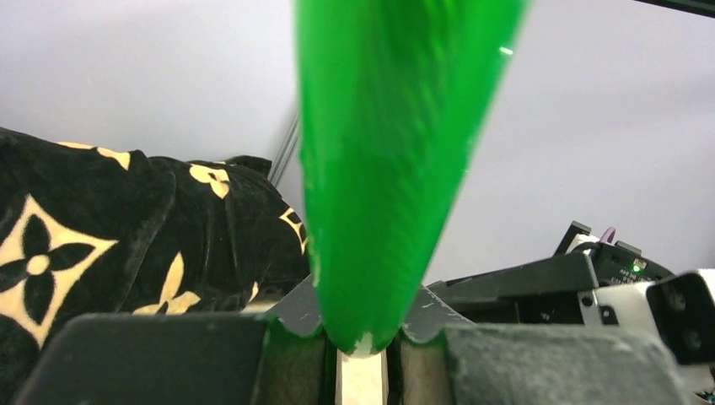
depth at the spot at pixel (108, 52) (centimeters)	60.3
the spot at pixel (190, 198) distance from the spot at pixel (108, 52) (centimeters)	28.3
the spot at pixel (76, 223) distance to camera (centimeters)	43.6
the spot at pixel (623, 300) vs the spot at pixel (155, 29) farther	spot at pixel (155, 29)
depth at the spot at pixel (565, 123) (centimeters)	78.9
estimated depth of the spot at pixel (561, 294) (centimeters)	21.6
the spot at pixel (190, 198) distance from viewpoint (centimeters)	59.9
